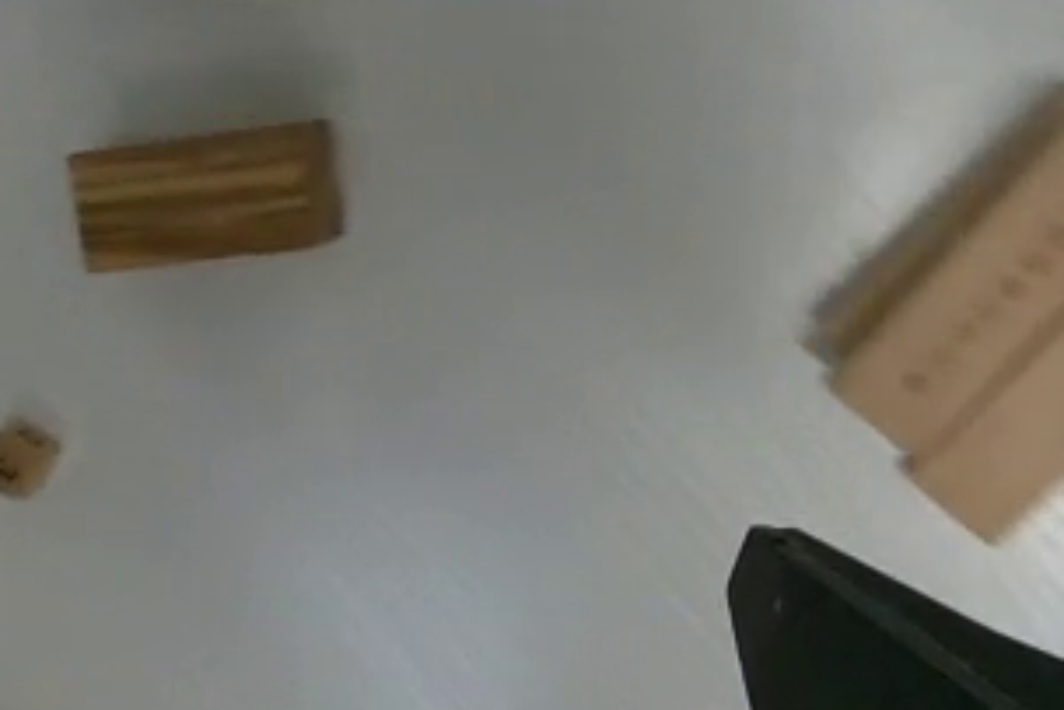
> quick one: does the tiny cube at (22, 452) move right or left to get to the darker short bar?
Right.
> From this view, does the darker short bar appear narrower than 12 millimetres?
No.
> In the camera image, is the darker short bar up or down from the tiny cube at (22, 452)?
Up.
